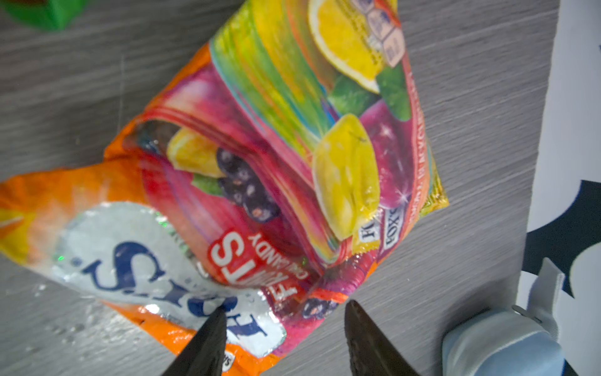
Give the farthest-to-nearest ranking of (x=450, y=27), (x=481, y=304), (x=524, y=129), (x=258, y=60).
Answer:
1. (x=481, y=304)
2. (x=524, y=129)
3. (x=450, y=27)
4. (x=258, y=60)

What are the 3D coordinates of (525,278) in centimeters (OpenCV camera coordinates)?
(20.3, 7.0, 17.9)

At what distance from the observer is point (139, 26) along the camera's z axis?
76mm

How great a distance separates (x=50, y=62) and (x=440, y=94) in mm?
170

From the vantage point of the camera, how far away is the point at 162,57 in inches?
3.14

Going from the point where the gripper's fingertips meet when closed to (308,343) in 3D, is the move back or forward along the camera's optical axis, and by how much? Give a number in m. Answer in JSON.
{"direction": "forward", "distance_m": 0.041}

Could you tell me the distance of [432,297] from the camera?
15.7cm

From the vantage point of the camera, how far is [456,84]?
0.382 feet

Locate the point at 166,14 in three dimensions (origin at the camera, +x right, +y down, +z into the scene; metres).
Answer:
(-0.044, -0.060, 0.077)

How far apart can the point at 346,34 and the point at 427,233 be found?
12.8 centimetres

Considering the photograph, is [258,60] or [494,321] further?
[494,321]

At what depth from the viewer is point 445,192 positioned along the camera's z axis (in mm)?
133

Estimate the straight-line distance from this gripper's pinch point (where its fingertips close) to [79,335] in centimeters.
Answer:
9.4

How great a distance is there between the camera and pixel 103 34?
2.91 inches

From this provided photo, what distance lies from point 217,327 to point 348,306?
0.173 ft

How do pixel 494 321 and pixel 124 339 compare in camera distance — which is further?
pixel 494 321

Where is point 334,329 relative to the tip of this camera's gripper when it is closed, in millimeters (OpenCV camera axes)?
(32, 36, 44)

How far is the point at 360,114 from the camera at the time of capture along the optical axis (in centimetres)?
6.7

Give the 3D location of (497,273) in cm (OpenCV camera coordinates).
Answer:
(17.0, 6.4, 17.0)

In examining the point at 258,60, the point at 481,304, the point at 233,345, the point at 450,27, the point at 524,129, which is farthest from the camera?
the point at 481,304

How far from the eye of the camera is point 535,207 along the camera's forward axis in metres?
0.160

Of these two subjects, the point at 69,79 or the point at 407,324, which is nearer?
the point at 69,79

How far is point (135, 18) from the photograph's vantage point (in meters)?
0.075

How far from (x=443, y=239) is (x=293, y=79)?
0.484ft

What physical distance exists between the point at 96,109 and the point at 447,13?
162mm

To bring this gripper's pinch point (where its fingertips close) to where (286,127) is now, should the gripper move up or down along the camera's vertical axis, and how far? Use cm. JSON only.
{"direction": "up", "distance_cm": 6.8}
